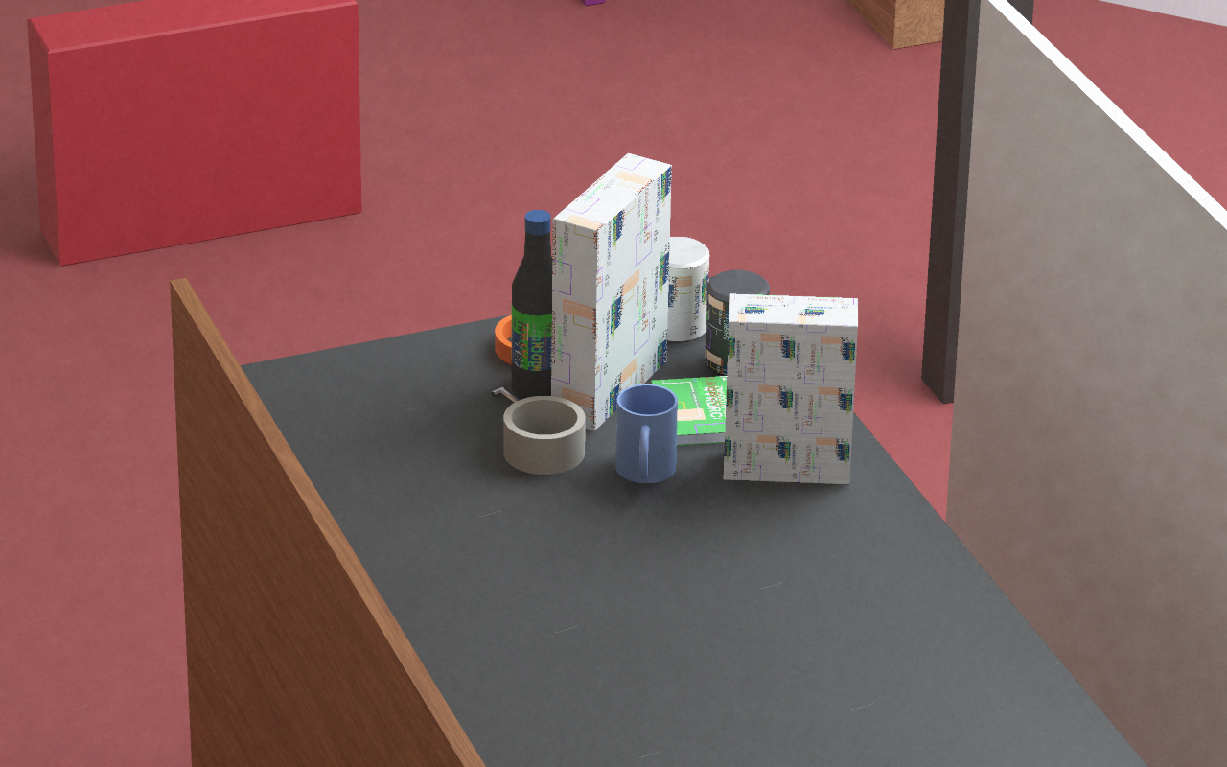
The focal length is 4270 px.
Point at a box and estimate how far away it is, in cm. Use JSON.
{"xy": [611, 287], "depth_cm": 490.2}
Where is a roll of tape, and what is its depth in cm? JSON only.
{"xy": [544, 434], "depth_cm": 496.0}
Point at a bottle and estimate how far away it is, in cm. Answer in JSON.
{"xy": [533, 311], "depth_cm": 496.3}
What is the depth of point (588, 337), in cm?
490.7
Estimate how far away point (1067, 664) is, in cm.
535.4
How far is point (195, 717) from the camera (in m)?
5.301
